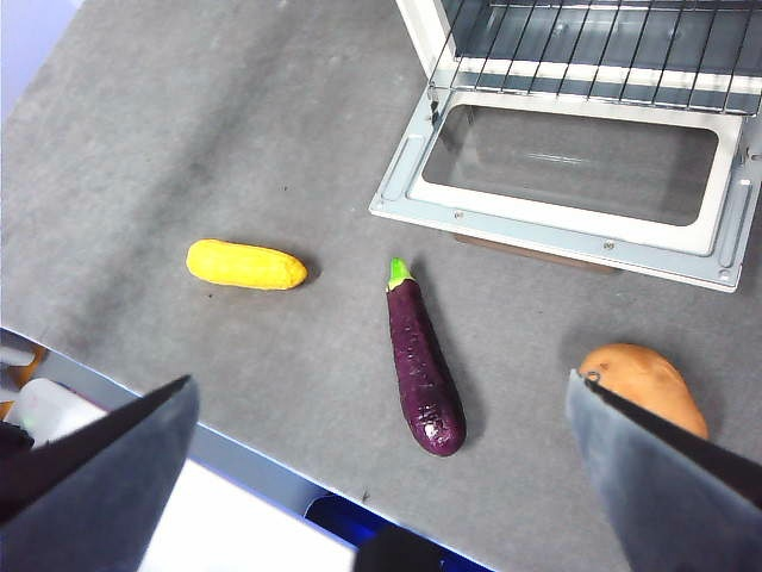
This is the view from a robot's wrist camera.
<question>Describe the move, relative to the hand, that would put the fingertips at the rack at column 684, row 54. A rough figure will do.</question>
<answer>right by 24 centimeters / up by 9 centimeters / forward by 37 centimeters</answer>
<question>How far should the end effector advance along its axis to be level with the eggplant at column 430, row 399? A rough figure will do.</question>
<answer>roughly 23 centimeters</answer>
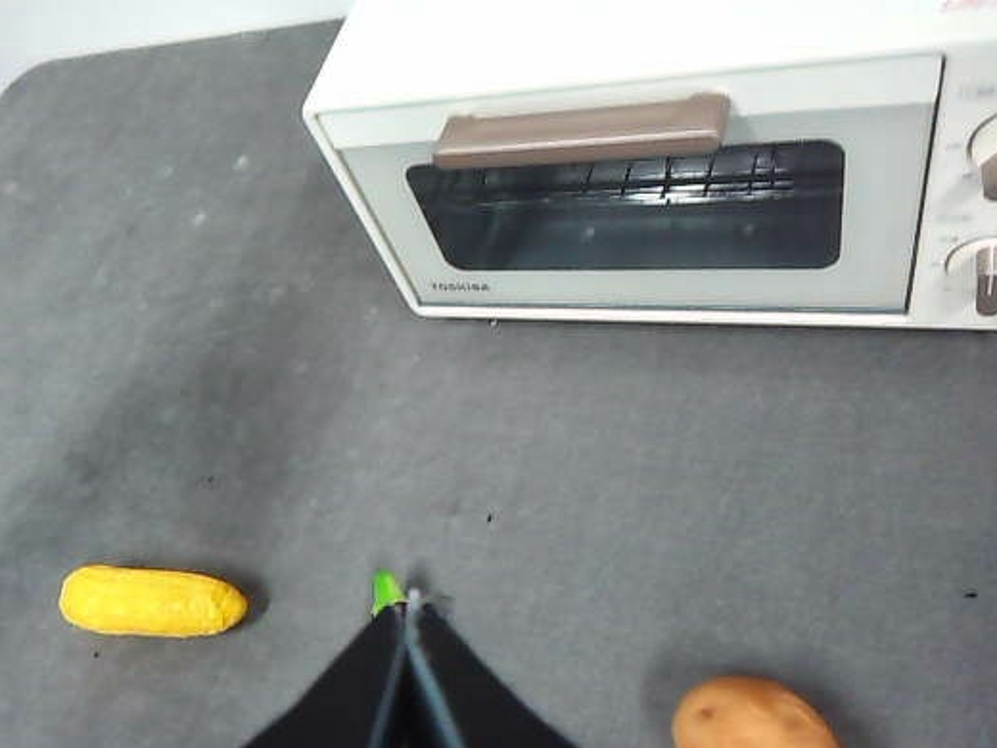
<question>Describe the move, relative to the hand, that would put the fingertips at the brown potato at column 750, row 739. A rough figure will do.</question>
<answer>right by 14 centimeters / down by 17 centimeters / forward by 18 centimeters</answer>
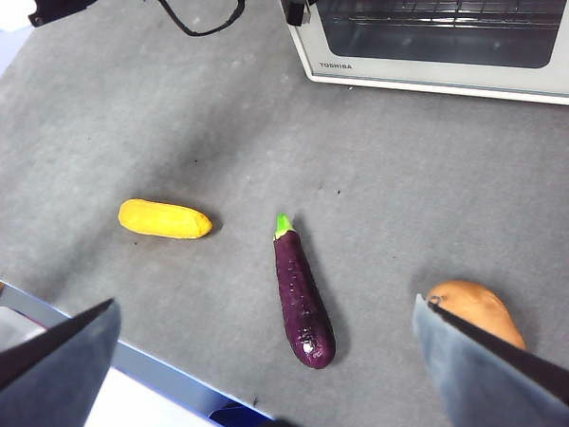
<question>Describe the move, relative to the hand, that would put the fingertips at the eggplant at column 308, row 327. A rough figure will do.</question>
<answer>right by 3 centimeters / down by 17 centimeters / forward by 23 centimeters</answer>
